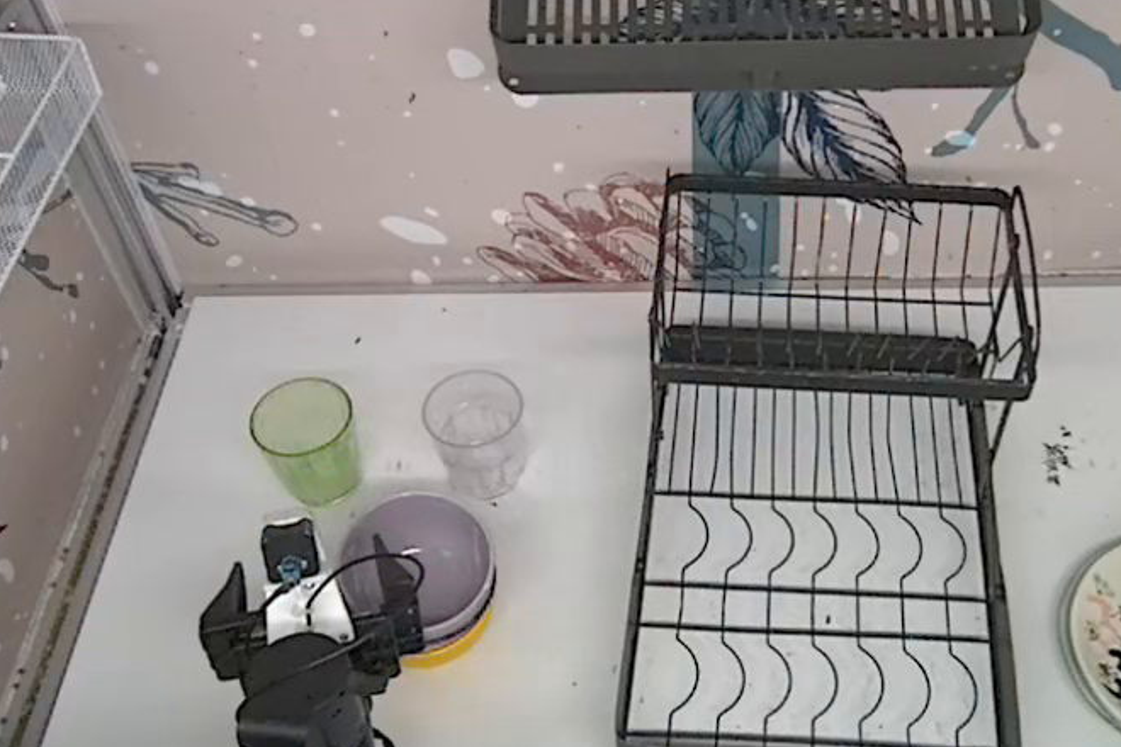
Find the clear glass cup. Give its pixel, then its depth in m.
(474, 421), 1.091 m
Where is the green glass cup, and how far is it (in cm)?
(304, 428), 101.9 cm
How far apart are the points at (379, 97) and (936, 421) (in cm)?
57.5
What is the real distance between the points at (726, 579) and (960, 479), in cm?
22.4
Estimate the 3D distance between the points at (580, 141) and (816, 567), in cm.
45.4
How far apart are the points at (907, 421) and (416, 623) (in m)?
0.473
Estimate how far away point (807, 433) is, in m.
1.094
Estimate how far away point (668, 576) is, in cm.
100.9
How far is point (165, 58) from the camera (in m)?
1.084
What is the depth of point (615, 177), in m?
1.188
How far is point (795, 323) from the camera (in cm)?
114.9
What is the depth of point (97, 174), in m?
1.129
